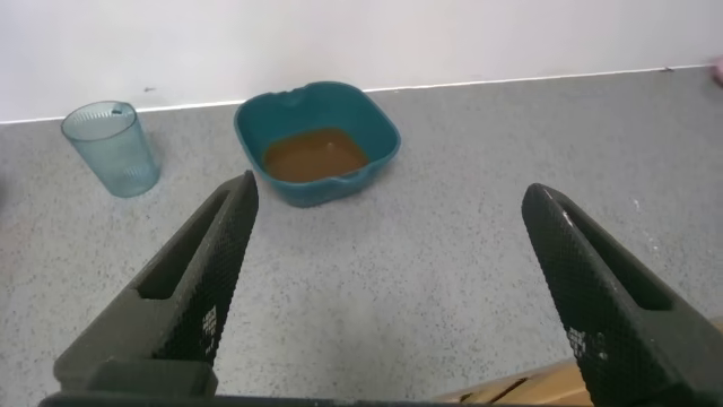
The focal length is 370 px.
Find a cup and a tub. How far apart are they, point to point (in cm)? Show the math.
Cup: pixel (111, 147), depth ≈ 44.8 cm
Tub: pixel (379, 129), depth ≈ 55.6 cm
Gap across the image ≈ 33.9 cm
Depth gap = 55.6 − 44.8 = 10.8 cm
Total distance = √(gap across the image² + depth gap²) = √(33.9² + 10.8²) = 35.6 cm
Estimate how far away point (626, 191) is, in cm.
59.5
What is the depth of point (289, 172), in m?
0.568
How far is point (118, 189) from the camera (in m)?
0.504
